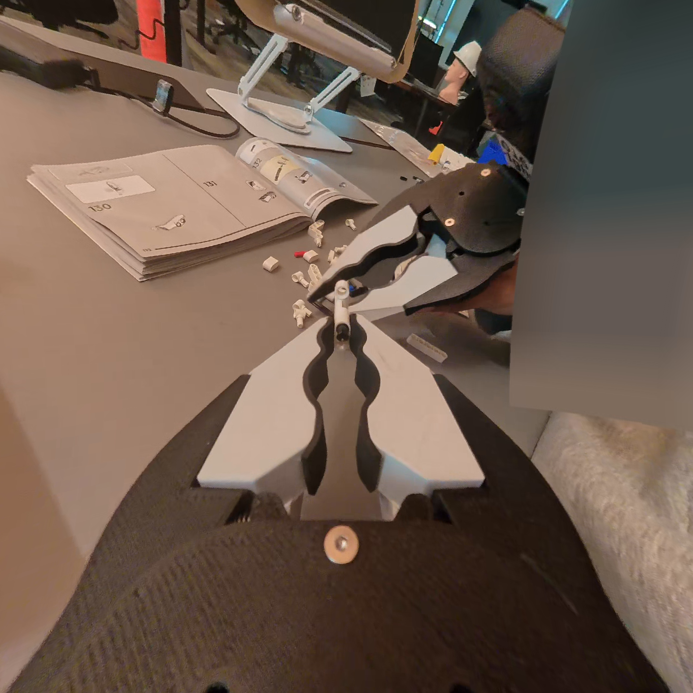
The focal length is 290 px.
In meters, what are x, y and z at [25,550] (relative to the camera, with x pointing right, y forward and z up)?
(-0.119, 0.108, -0.075)

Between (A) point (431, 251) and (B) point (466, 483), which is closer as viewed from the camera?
(B) point (466, 483)

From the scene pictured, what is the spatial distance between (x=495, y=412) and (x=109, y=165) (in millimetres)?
393

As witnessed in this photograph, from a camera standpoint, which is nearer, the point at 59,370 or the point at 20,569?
the point at 20,569

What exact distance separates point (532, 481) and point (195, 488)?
0.242 ft

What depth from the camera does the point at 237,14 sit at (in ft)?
11.341

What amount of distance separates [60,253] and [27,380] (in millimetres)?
97

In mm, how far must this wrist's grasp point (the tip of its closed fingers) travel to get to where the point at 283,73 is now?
5359

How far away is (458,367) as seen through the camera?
27.7 cm

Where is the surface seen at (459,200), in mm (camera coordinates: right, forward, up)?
(76, 196, 98)

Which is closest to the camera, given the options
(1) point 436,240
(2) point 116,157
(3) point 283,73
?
(1) point 436,240

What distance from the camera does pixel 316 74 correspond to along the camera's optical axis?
14.341ft

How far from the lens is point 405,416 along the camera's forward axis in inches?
3.15

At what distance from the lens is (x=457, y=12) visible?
15.281 ft

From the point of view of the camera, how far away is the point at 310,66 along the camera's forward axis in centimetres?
443.8

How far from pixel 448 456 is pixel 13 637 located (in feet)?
0.502

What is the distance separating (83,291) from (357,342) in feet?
0.583

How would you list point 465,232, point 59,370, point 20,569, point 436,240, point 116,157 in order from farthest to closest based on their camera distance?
point 116,157 → point 436,240 → point 465,232 → point 59,370 → point 20,569

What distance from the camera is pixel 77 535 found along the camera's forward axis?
115 mm

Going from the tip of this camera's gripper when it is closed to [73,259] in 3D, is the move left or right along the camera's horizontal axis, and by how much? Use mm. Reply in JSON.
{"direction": "left", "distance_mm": 178}

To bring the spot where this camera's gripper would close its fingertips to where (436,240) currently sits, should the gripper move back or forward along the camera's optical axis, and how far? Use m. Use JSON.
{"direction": "forward", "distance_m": 0.063}

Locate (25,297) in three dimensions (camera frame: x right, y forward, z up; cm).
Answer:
(-18.1, 16.3, 2.7)

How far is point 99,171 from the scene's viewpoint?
236 millimetres

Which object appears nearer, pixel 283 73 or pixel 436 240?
pixel 436 240

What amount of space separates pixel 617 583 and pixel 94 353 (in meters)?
0.313

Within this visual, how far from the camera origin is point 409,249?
0.216m

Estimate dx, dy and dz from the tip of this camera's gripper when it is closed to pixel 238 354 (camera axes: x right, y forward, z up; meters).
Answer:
(-0.072, 0.041, -0.020)
